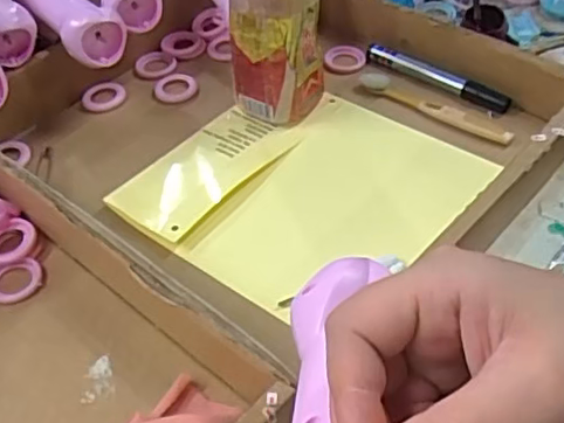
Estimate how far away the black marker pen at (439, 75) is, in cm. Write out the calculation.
Edges: (367, 49), (509, 107)
Real span across the line of sight ≈ 13.3 cm
Span in the image = √((509 - 367)² + (107 - 49)²) = 153 px
Focal length ≈ 690 px
Distance from the camera = focal length · real span / span in the image = 690 · 13.3 / 153 = 60.0 cm
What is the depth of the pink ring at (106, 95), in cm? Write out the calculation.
Edges: (80, 102), (126, 93)
Real span across the line of sight ≈ 4.1 cm
Span in the image = √((126 - 80)² + (102 - 93)²) = 47 px
Distance from the camera = focal length · real span / span in the image = 690 · 4.1 / 47 = 60.2 cm
